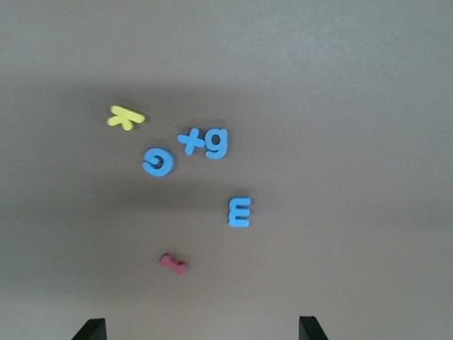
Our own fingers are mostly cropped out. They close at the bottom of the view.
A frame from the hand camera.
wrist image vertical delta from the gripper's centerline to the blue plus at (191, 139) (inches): up: 4.2
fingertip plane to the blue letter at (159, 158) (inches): 8.3
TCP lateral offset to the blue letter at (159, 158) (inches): left: 2.3
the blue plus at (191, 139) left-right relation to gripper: left
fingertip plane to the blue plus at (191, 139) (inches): 7.8
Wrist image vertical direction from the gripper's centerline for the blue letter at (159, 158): up
